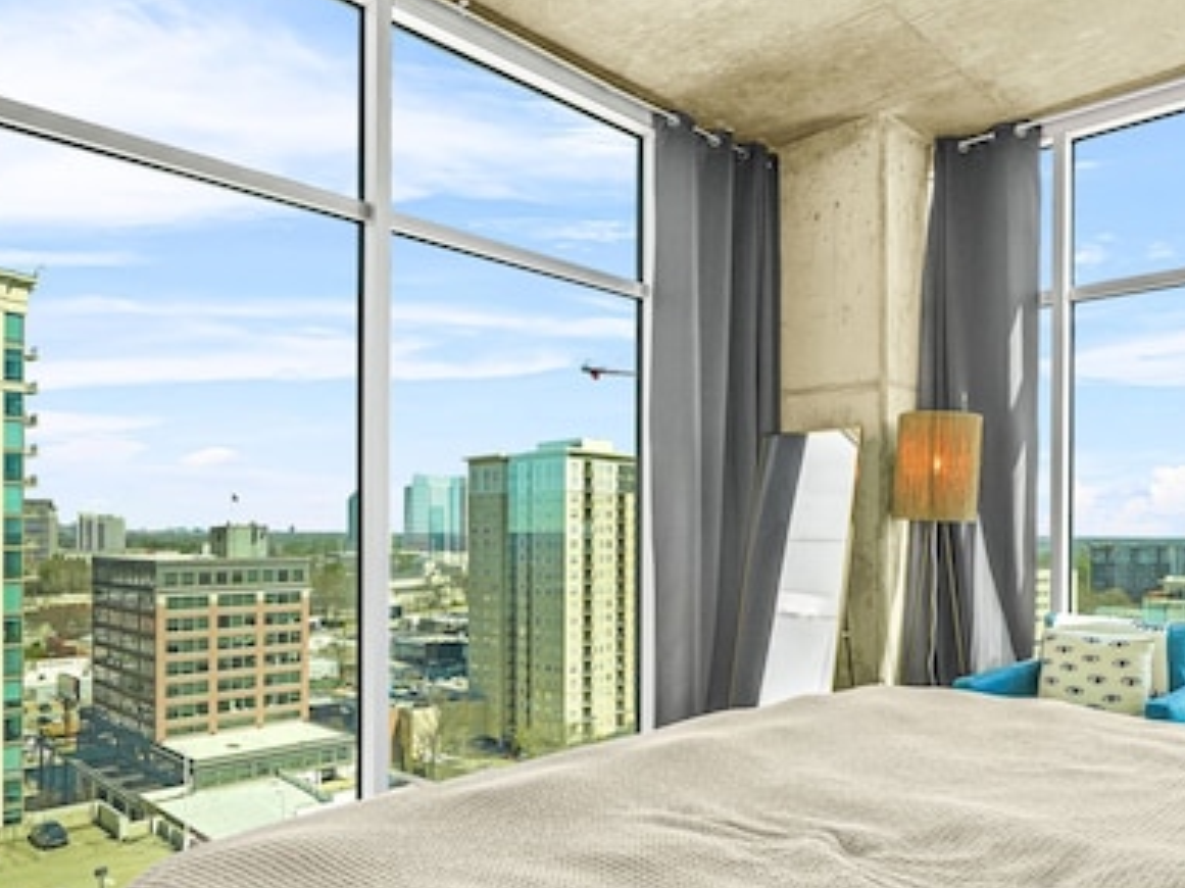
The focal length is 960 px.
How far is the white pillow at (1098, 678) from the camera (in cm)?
309.0
